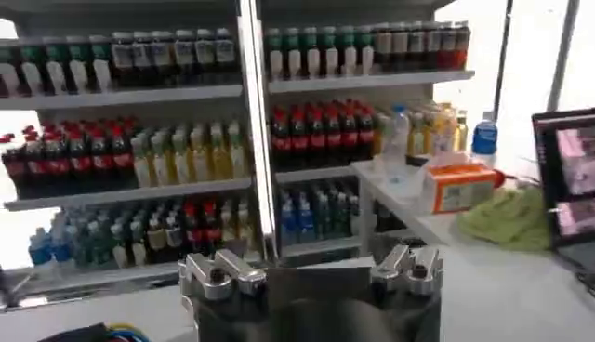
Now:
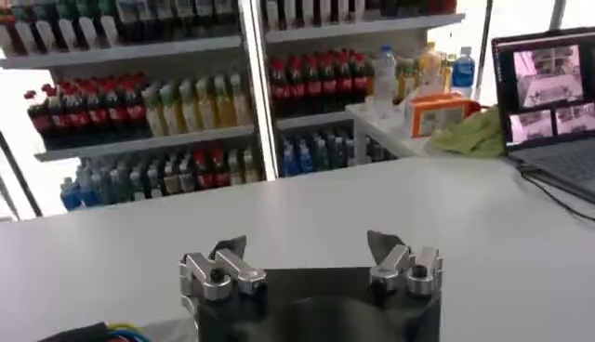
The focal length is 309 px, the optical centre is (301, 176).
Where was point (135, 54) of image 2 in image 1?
[127, 100]
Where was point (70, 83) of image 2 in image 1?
[55, 126]
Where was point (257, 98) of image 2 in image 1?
[256, 149]
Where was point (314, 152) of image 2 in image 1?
[315, 208]
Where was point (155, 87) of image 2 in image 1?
[147, 135]
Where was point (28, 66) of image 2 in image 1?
[11, 108]
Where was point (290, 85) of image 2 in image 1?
[292, 137]
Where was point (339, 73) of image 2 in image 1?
[344, 126]
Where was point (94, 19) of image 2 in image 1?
[86, 63]
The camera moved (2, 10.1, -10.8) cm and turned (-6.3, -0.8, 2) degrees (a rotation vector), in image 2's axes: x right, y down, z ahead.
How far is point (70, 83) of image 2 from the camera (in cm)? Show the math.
In image 1: (55, 126)
Lens distortion: small
Without the rotation = (55, 126) rotated by (6.3, 0.8, -2) degrees = (54, 100)
Shift in y = 100 - 83 = 17 px
Pixels from centre = 100 - 176 = -76 px
Depth = (focal length * move down - pixels from centre * move ahead) / shift = (309 * 10.1 - (-76) * (-10.8)) / 17 = (3120.9 - 820.8) / 17 = 2300.1 / 17 = 135.3 cm
